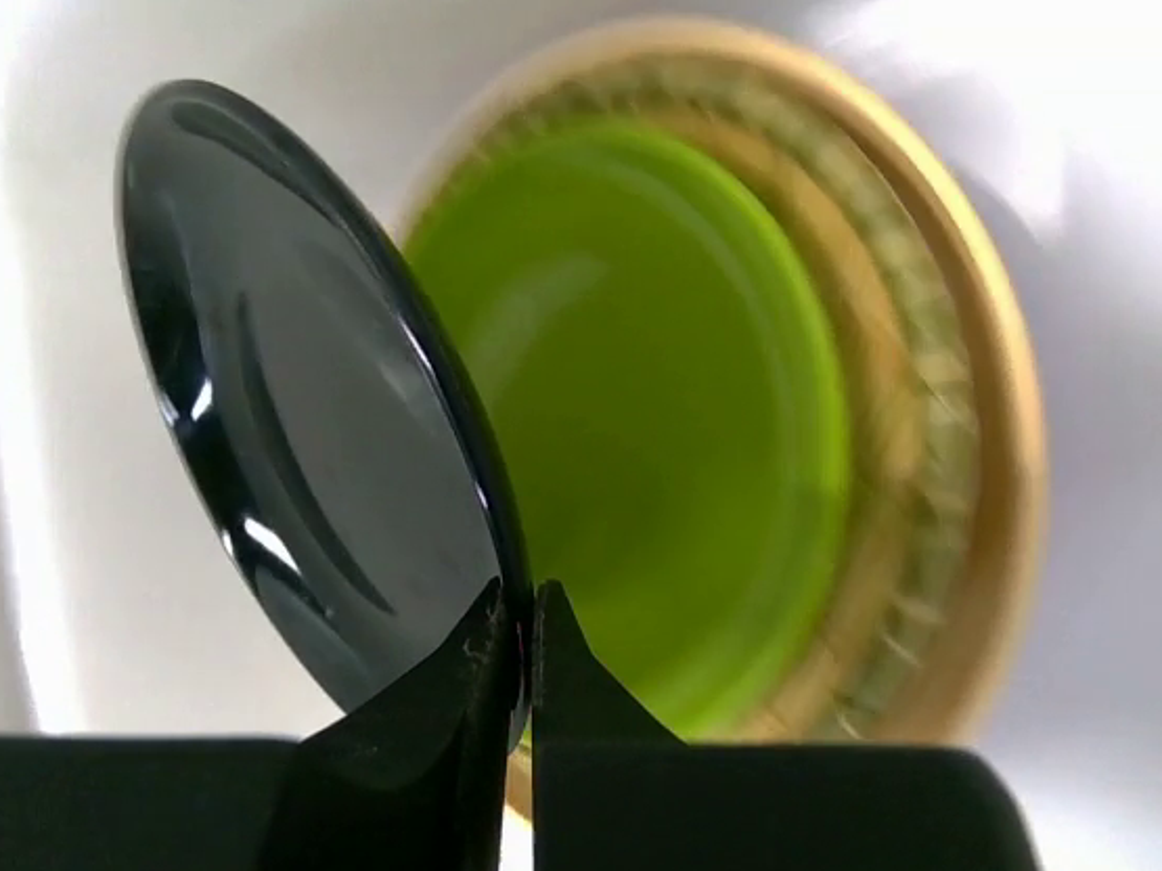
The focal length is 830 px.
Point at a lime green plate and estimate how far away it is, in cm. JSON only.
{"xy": [620, 296], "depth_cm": 18.9}
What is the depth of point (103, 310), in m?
0.21
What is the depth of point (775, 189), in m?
0.16
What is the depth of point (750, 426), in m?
0.17
